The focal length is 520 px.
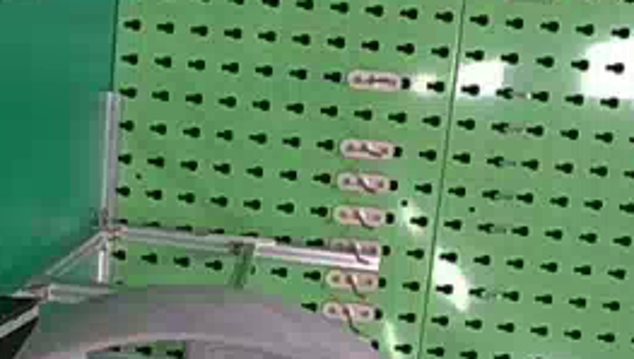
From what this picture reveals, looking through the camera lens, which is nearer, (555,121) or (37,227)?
(37,227)

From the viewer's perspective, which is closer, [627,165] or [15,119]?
[15,119]

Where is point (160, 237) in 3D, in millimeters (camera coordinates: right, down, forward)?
(-243, 89, 794)

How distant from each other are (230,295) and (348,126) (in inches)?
22.85

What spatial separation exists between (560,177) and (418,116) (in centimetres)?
23.5

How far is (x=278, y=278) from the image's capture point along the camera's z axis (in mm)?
836

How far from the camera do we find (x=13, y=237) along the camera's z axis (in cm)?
53.8

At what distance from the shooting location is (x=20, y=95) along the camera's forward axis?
1.693 feet

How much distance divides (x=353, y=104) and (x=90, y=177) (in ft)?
1.321

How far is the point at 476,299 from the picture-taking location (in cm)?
85.3

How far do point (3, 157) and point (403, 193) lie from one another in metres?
0.553

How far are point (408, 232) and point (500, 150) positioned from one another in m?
0.186

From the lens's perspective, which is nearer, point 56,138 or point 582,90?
point 56,138

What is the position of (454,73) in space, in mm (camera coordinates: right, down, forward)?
(204, -160, 791)

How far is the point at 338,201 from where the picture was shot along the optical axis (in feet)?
2.677

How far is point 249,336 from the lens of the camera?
0.224 meters

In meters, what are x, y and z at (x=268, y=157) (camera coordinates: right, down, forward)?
(-0.076, -0.034, 0.799)

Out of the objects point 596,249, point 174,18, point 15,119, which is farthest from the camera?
point 596,249

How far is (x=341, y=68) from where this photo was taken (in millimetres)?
781

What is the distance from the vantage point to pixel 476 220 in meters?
0.831

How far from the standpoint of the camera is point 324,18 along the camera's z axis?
0.767 meters

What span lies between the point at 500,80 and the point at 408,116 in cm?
14.5

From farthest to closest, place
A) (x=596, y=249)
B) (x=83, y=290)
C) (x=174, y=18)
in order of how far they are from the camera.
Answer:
(x=596, y=249), (x=174, y=18), (x=83, y=290)
